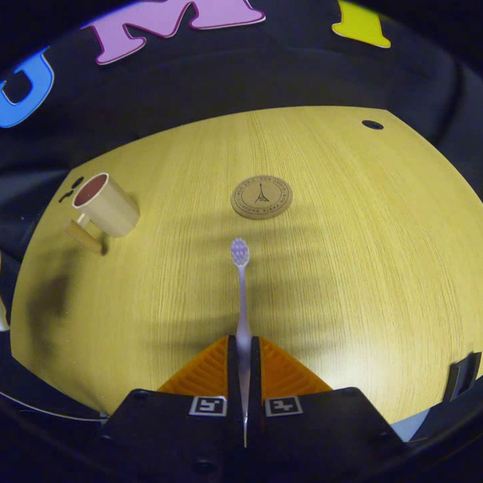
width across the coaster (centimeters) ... 9.2
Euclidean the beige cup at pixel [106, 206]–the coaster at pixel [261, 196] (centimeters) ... 23.6
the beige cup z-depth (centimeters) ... 27.7
